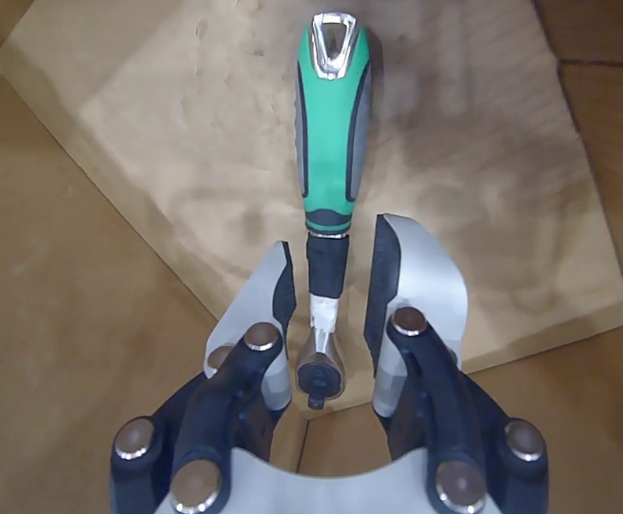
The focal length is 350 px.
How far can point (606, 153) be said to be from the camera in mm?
122

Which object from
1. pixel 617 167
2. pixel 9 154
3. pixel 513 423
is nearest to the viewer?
pixel 513 423

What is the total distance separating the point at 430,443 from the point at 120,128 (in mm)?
190

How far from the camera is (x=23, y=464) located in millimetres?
130

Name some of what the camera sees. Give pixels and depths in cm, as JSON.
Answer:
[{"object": "green-handled ratchet wrench", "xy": [331, 134], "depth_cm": 12.3}]

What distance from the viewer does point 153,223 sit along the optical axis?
20.4cm

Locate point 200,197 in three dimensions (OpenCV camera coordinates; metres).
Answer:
(-0.060, -0.029, 0.191)

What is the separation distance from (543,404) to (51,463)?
216 millimetres

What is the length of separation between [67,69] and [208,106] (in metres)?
0.07

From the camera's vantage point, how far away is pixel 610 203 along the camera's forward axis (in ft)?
0.46

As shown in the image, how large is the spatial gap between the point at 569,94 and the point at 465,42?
1.85 inches

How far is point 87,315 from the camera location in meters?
0.17

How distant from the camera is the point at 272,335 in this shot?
0.09 m

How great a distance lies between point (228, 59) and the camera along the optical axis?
152 mm

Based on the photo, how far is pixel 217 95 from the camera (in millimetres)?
161

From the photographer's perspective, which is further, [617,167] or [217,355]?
[617,167]

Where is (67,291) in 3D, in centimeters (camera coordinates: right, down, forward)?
(-10.7, 1.6, 16.4)

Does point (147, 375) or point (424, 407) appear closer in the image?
point (424, 407)
